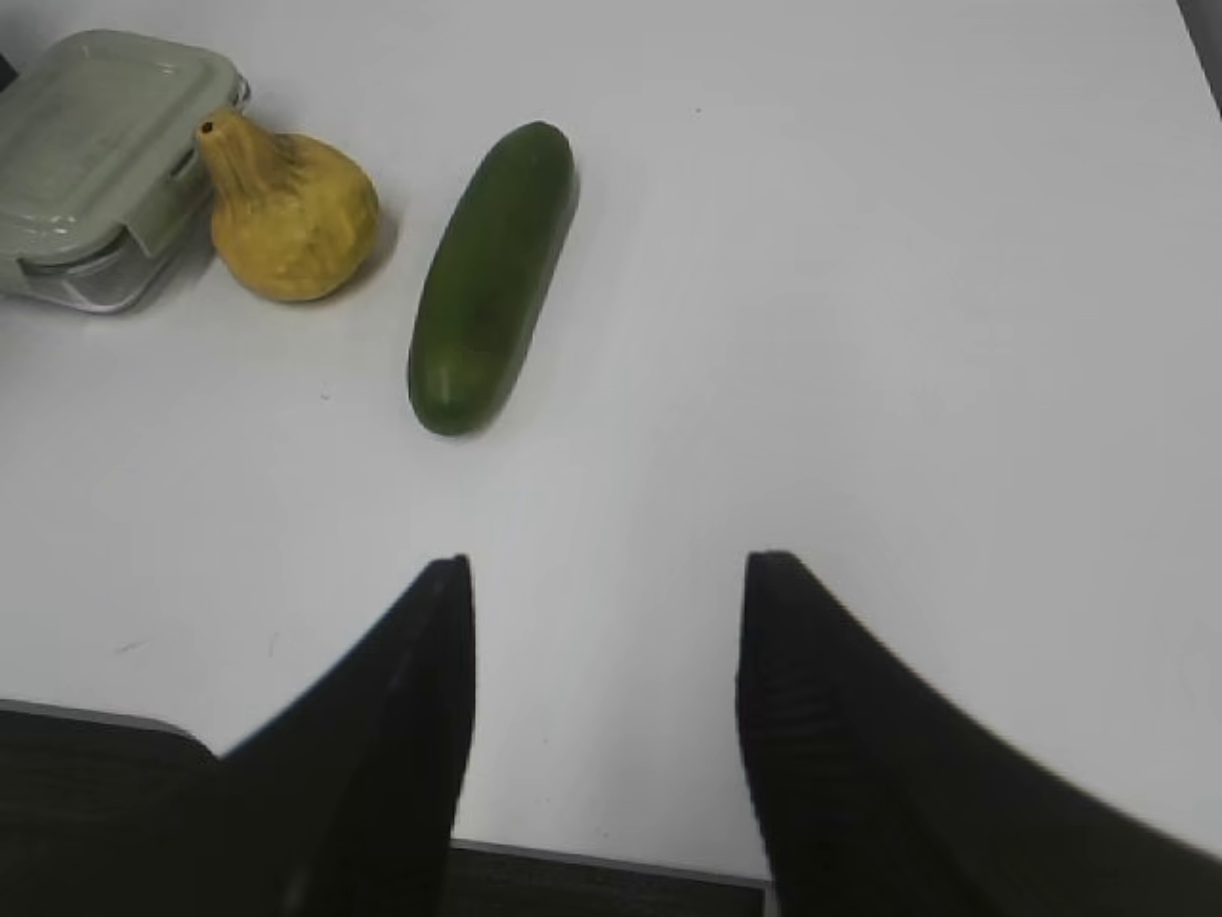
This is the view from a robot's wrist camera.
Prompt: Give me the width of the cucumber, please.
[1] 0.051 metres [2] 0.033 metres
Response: [1] 0.051 metres

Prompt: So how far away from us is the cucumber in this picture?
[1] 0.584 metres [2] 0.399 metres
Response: [2] 0.399 metres

